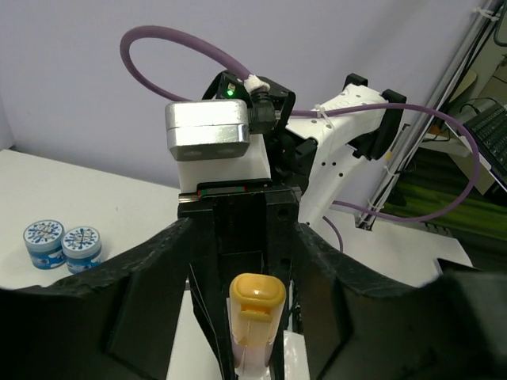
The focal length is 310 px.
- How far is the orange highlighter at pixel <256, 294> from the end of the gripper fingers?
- approx 1.4 inches
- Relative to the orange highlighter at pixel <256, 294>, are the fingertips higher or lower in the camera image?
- higher
